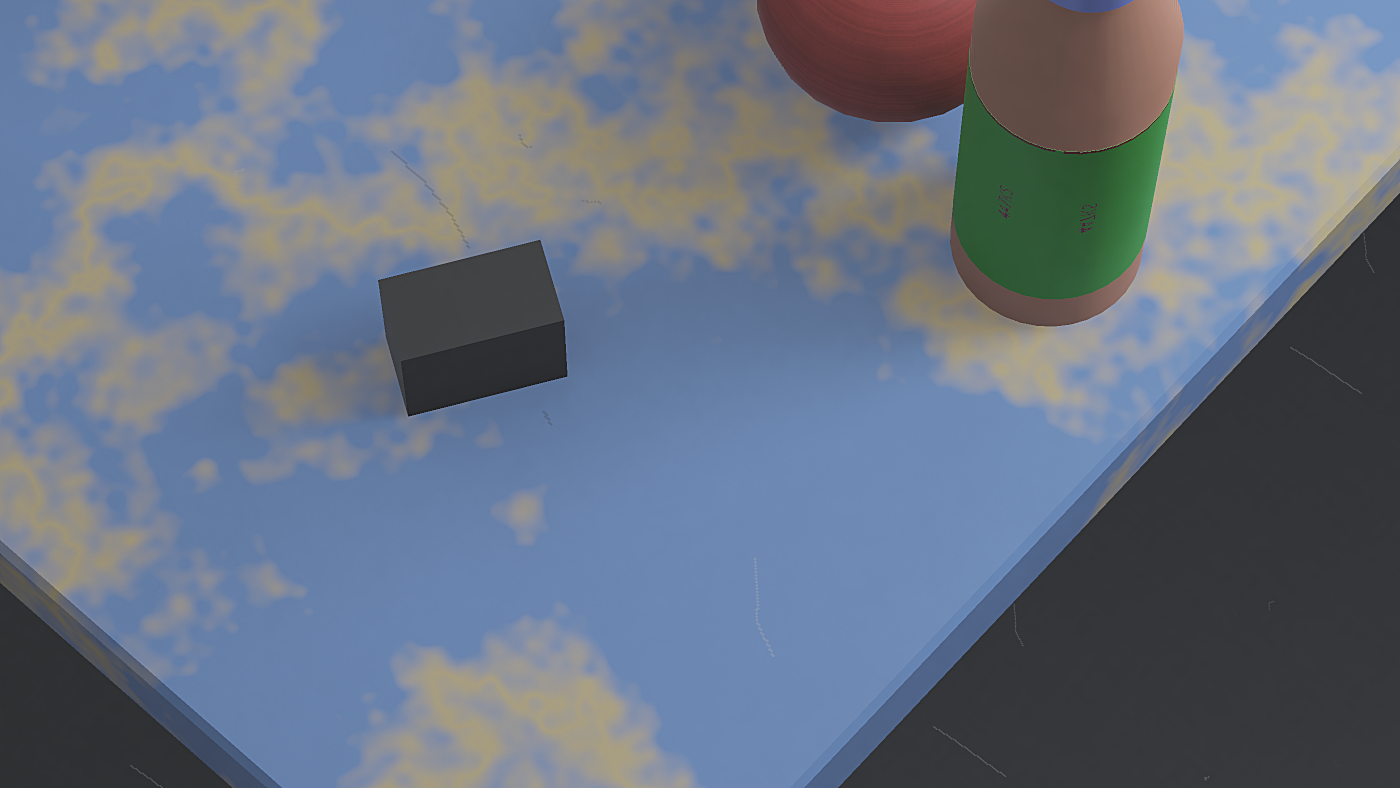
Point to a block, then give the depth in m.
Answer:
(474,327), 1.093 m

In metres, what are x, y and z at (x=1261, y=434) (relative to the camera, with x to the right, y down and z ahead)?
(0.258, 0.019, 2.144)

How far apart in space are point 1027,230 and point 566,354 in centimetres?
11.9

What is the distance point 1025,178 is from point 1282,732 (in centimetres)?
105.5

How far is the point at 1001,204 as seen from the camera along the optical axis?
1.08 m

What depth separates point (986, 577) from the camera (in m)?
1.10

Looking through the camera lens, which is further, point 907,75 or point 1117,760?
point 1117,760

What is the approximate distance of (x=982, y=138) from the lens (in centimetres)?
106.4

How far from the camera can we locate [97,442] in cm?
111.4

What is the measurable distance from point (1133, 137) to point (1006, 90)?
0.03 metres

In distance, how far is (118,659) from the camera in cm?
109.5

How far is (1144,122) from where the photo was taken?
104.5cm

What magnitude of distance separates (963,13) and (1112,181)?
0.07 meters

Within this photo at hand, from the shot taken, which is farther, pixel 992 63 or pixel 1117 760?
pixel 1117 760

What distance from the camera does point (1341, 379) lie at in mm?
2156

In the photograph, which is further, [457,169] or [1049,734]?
[1049,734]

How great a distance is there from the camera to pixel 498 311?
1.09m

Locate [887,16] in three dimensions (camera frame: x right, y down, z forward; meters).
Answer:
(0.044, -0.089, 1.101)
